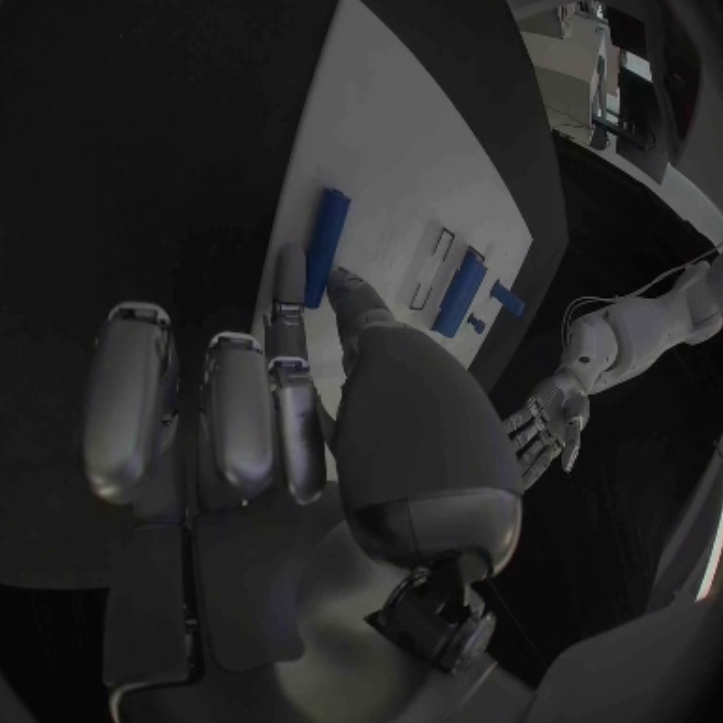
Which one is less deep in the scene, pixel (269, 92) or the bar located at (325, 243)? Pixel (269, 92).
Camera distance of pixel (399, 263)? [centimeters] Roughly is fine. 18 cm.
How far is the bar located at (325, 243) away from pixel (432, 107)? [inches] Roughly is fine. 4 in.
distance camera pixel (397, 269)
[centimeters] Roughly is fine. 18 cm.
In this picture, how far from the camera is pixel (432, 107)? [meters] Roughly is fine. 0.13 m.
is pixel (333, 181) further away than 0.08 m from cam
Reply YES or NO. YES.
